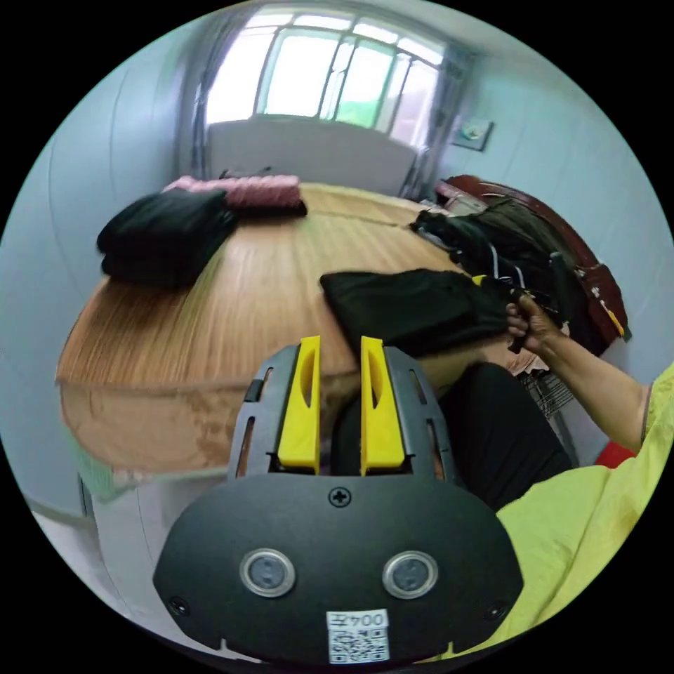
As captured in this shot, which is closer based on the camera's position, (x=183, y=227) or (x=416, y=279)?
(x=183, y=227)

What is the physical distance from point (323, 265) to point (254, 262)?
17.2cm

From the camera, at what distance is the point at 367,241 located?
2.113ft

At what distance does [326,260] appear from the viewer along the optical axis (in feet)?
1.640

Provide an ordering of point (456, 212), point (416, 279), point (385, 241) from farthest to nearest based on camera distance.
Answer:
point (456, 212) > point (385, 241) > point (416, 279)

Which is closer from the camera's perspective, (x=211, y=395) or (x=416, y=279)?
(x=211, y=395)

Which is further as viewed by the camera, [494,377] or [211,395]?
[494,377]

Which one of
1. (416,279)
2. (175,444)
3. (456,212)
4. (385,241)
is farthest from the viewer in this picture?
(456,212)

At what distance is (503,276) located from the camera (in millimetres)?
648

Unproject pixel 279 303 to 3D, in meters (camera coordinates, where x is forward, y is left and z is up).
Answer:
(0.362, 0.112, 0.074)

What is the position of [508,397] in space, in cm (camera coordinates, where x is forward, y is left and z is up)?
(28.8, -32.5, -10.3)

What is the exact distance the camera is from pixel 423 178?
1932 mm

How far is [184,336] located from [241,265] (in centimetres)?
22.9

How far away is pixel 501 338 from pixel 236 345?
639 millimetres

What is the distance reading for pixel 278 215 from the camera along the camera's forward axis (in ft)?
2.149

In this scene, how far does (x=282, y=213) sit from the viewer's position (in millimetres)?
651

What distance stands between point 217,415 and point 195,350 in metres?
0.107

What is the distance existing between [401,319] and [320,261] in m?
0.274

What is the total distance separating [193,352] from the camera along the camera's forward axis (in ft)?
0.841

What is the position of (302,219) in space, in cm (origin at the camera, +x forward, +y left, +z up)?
(67.5, 14.1, 47.8)

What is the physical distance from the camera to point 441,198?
1.773 m

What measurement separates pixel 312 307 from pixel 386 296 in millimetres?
146

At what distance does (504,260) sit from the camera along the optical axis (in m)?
0.637
